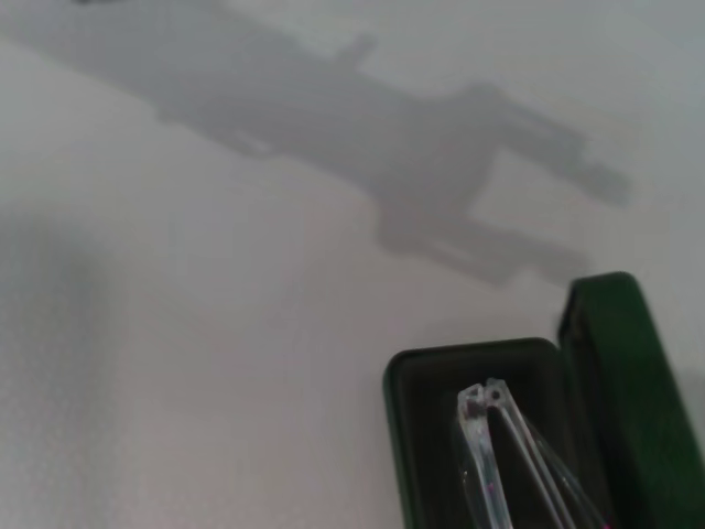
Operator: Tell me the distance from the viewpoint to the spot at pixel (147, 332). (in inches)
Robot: 9.7 in
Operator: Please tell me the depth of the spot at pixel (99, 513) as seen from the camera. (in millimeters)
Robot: 220 mm
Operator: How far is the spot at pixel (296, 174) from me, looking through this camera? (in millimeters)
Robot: 281 mm
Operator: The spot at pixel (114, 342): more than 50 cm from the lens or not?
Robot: no
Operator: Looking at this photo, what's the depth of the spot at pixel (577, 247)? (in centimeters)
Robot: 27.5 cm
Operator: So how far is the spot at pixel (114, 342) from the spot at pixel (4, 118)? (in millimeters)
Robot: 111 mm
